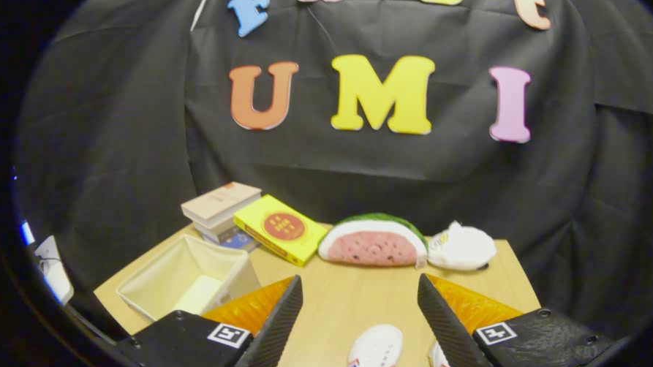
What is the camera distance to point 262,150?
3.243ft

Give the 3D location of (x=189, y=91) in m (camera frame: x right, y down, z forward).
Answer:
(-0.768, -0.542, 1.011)

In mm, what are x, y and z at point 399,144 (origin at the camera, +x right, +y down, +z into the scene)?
(255, -158, 794)

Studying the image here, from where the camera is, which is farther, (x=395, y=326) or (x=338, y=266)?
(x=338, y=266)

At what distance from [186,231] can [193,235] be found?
0.175ft

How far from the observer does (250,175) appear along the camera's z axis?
3.418ft

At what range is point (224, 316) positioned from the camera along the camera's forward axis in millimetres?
92

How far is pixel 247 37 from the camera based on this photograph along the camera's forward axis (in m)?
0.88

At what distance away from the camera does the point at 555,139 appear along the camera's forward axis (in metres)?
0.56

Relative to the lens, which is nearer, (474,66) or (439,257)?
(439,257)

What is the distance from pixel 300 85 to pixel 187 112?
0.68 meters

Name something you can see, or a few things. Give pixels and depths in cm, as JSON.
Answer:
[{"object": "storage box", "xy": [183, 275], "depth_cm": 47.6}, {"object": "yellow box", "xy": [278, 229], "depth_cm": 68.5}, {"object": "wooden table", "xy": [344, 300], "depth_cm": 48.5}, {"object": "white plush toy", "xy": [463, 246], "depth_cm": 50.6}, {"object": "watermelon-slice plush", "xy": [374, 242], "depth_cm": 57.9}]

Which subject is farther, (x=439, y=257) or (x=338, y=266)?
(x=338, y=266)

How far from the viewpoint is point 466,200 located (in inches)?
30.20

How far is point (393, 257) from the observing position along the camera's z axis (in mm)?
579

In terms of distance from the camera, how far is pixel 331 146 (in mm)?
879

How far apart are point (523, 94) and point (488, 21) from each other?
37.1 cm

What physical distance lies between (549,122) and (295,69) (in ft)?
3.43
